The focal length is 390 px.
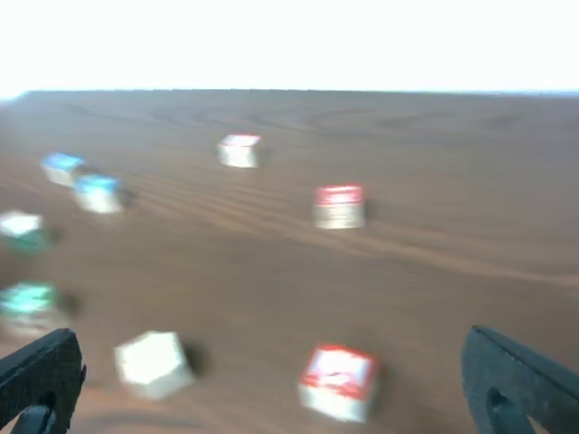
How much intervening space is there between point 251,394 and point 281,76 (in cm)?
55.5

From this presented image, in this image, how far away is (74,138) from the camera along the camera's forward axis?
0.648 m

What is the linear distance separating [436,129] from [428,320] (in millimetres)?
285

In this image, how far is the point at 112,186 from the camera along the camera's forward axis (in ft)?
1.498

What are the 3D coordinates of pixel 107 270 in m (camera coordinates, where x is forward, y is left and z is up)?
(0.382, 0.183, -0.054)

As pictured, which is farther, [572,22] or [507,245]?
[572,22]

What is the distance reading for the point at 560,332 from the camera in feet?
0.898

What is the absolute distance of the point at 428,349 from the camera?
27.6cm

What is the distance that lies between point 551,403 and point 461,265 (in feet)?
0.913

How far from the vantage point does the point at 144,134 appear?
61.3 centimetres

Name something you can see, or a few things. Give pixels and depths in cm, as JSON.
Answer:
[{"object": "block", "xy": [339, 383], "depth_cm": 23.5}]

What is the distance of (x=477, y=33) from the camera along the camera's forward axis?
0.538m

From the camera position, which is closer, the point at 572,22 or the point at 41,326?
the point at 41,326

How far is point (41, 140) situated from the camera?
66.1 centimetres

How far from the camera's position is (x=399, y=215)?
1.260ft

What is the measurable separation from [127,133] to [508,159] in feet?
1.781

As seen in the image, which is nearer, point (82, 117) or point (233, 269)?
point (233, 269)

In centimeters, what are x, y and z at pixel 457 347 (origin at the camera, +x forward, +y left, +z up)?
(27.4, -11.5, -8.9)
